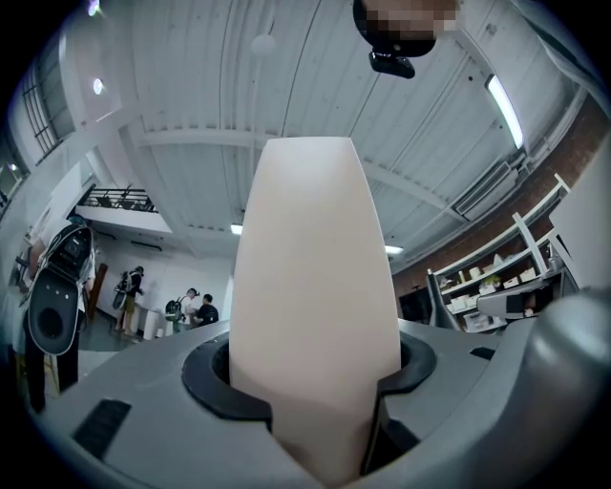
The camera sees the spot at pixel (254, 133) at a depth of 128 cm.
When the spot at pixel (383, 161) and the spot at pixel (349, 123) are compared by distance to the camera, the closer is the spot at pixel (349, 123).
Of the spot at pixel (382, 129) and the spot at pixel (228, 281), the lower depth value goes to the spot at pixel (382, 129).
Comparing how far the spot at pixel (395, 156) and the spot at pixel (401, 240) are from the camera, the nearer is the spot at pixel (395, 156).
